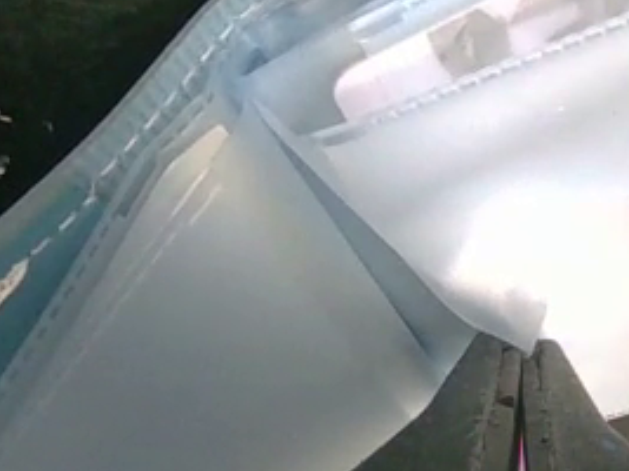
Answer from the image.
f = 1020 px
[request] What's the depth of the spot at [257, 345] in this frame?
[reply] 5.3 in
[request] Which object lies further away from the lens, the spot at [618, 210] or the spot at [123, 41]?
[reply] the spot at [618, 210]
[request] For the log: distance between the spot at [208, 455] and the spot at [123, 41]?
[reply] 2.4 in
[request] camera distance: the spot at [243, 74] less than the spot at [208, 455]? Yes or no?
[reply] yes
